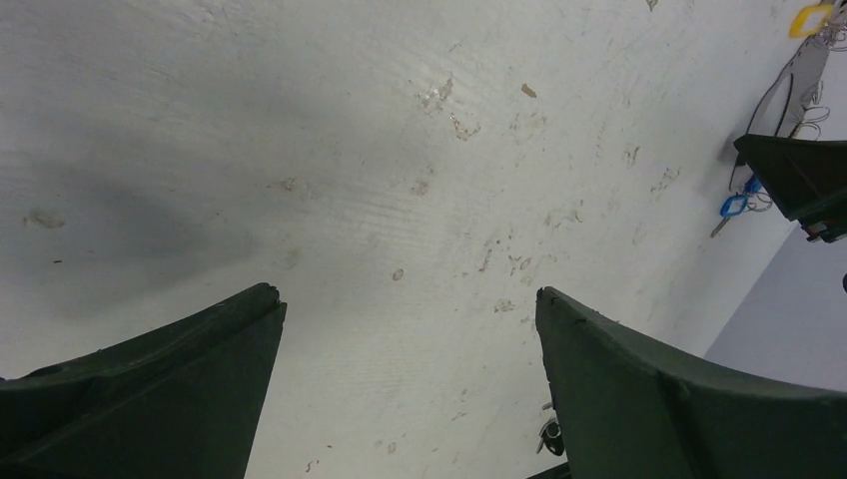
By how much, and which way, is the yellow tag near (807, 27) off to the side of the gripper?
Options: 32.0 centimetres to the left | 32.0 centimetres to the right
32.0 centimetres to the right
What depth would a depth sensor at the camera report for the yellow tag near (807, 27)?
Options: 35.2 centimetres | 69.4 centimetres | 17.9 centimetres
35.2 centimetres
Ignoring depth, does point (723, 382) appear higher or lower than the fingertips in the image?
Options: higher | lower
lower
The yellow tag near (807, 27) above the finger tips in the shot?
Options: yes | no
yes
